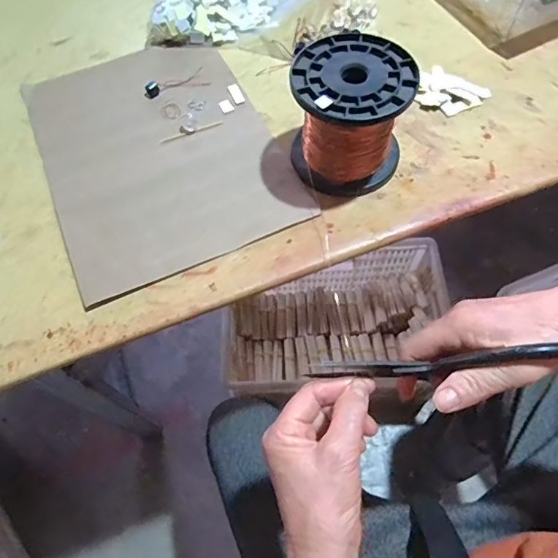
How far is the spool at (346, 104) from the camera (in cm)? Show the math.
Edge pixels: (353, 32), (353, 197)
Real span: about 13.8 cm
Span in the image = 197 - 32 = 165 px
Focal length: about 460 px
Depth = focal length * real span / span in the image = 460 * 13.8 / 165 = 38.5 cm
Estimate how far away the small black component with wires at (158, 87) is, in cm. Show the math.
Edge pixels: (148, 98), (207, 81)
Real span: about 6.3 cm
Span in the image = sqrt((207 - 148)^2 + (98 - 81)^2) = 61 px
Depth = focal length * real span / span in the image = 460 * 6.3 / 61 = 47.5 cm
